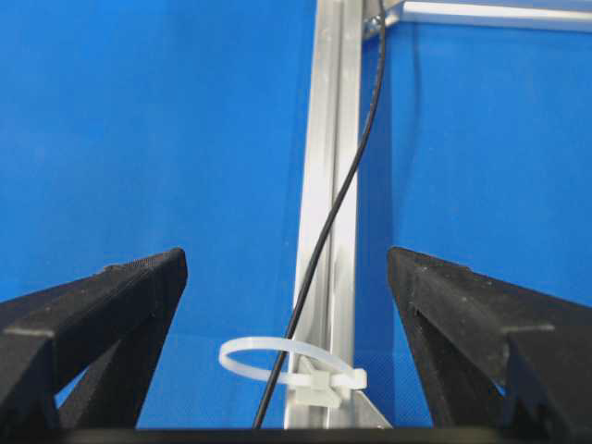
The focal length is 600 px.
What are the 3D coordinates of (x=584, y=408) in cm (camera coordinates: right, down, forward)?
(3.3, 2.0, 6.7)

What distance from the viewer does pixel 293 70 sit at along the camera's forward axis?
1.303ft

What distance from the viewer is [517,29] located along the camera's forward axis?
419mm

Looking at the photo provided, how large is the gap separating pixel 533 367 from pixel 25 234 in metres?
0.315

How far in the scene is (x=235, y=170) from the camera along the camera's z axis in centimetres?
35.7

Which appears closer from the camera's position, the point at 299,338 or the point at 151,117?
the point at 299,338

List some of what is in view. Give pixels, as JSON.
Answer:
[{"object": "wire", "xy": [328, 228]}]

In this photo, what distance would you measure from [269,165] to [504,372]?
0.283 m

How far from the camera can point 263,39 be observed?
41.0 cm

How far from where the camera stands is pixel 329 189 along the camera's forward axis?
32.3 cm

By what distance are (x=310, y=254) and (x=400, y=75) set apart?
0.164 m

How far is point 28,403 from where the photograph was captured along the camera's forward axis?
0.248 feet

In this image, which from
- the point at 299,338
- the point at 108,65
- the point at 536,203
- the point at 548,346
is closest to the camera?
the point at 548,346

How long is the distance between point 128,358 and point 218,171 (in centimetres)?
24.0

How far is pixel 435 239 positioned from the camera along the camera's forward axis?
0.333 m

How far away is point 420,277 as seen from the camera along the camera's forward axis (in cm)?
12.9

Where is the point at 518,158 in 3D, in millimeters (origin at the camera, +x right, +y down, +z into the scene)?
(136, -43, 362)

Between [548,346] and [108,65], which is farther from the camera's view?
[108,65]
